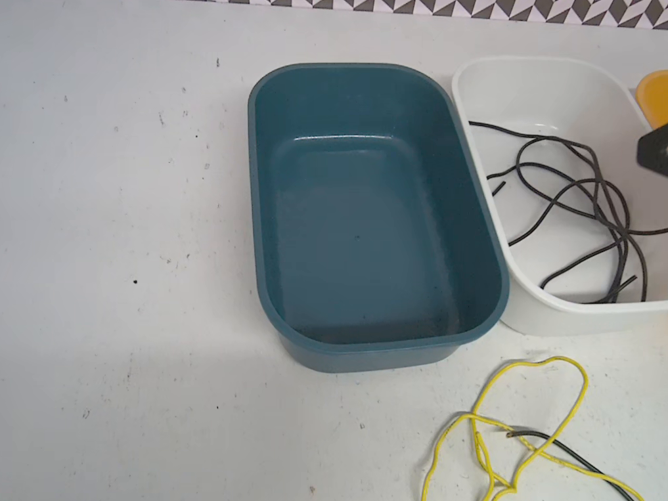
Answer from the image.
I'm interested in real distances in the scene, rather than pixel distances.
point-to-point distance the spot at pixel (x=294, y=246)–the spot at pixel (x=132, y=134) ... 0.195 m.
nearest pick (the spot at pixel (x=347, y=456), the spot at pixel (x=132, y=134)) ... The spot at pixel (x=347, y=456).
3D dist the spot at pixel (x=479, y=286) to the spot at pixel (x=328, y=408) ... 0.136 m.
